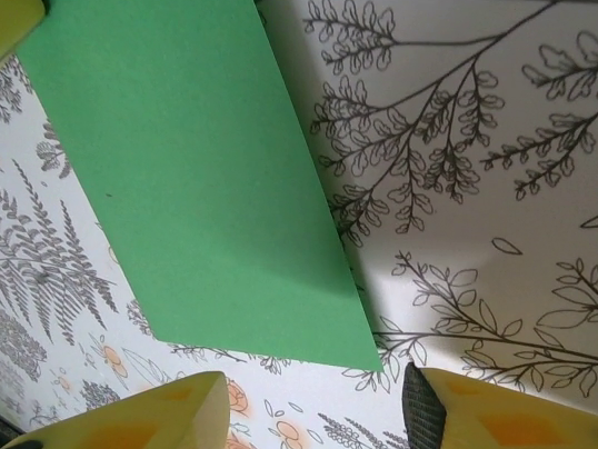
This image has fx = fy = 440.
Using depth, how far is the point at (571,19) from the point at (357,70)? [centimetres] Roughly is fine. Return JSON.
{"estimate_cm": 4}
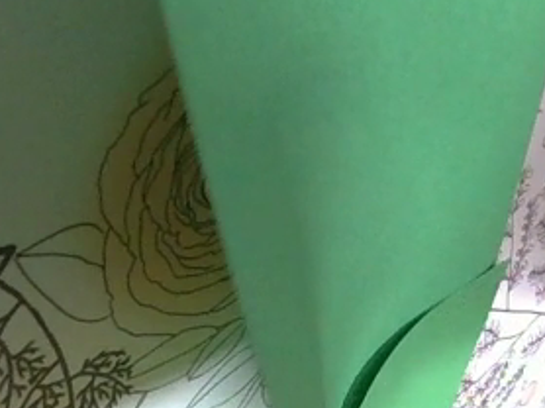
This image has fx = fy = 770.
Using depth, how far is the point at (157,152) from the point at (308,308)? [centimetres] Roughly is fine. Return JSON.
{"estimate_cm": 3}
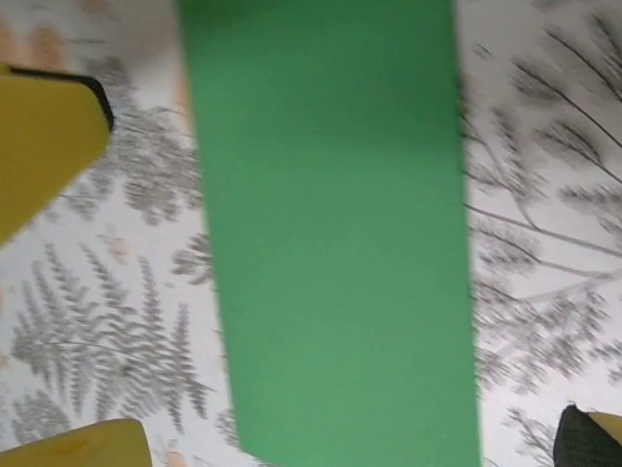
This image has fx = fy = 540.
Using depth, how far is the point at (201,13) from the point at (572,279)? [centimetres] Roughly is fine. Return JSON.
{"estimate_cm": 15}
